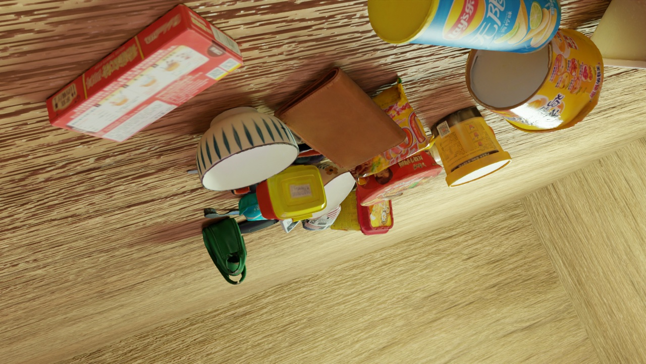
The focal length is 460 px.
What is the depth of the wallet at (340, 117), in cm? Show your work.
Opposite edges: (309, 85), (379, 154)
Actual span ≈ 11.9 cm
Span in the image = √((379 − 309)² + (154 − 85)²) = 98 px
Depth = focal length × actual span ÷ span in the image = 460 × 11.9 ÷ 98 = 55.9 cm
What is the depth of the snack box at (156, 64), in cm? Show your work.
Opposite edges: (63, 128), (215, 26)
Actual span ≈ 15.5 cm
Span in the image = √((215 − 63)² + (128 − 26)²) = 183 px
Depth = focal length × actual span ÷ span in the image = 460 × 15.5 ÷ 183 = 39.0 cm
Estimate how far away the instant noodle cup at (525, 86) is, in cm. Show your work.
Opposite edges: (465, 78), (603, 78)
Actual span ≈ 17.0 cm
Span in the image = 603 − 465 = 138 px
Depth = focal length × actual span ÷ span in the image = 460 × 17.0 ÷ 138 = 56.7 cm
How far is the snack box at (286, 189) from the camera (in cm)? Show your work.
Opposite edges: (255, 192), (325, 192)
Actual span ≈ 10.6 cm
Span in the image = 325 − 255 = 70 px
Depth = focal length × actual span ÷ span in the image = 460 × 10.6 ÷ 70 = 69.7 cm
